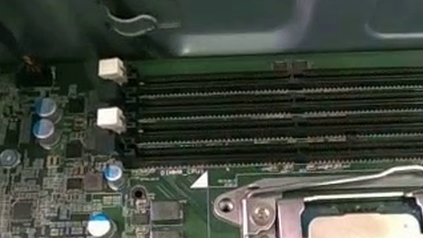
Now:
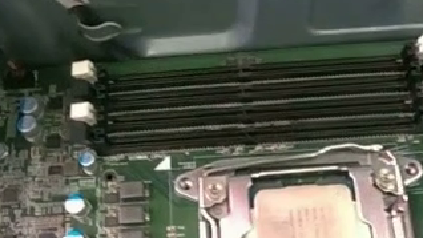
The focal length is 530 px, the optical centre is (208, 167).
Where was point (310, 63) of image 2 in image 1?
[370, 70]
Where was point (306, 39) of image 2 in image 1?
[367, 43]
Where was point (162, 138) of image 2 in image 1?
[200, 152]
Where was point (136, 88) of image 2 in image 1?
[170, 92]
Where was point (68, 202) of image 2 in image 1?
[91, 223]
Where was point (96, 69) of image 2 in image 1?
[126, 69]
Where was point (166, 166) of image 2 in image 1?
[204, 184]
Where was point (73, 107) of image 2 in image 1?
[100, 112]
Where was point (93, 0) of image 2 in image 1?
out of view
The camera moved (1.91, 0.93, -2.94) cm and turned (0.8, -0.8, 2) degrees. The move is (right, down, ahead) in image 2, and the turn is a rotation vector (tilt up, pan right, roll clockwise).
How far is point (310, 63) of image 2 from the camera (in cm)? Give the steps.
In image 1: (370, 70)
Lens distortion: small
Without the rotation = (370, 70) rotated by (-0.8, 0.8, -2) degrees = (374, 71)
Shift in x = 374 - 310 = 64 px
Pixels from centre = 374 - 208 = 166 px
Depth = (focal length × move right - pixels from centre × move ahead) / shift = (530 × 1.91 - 166 × (-2.94)) / 64 = (1012.3 - (-488.04)) / 64 = 1500.34 / 64 = 23.4 cm
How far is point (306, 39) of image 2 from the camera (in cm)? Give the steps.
In image 1: (367, 43)
Lens distortion: small
Without the rotation = (367, 43) rotated by (-0.8, 0.8, -2) degrees = (370, 45)
Shift in x = 370 - 306 = 64 px
Pixels from centre = 370 - 208 = 162 px
Depth = (focal length × move right - pixels from centre × move ahead) / shift = (530 × 1.91 - 162 × (-2.94)) / 64 = (1012.3 - (-476.28)) / 64 = 1488.58 / 64 = 23.3 cm
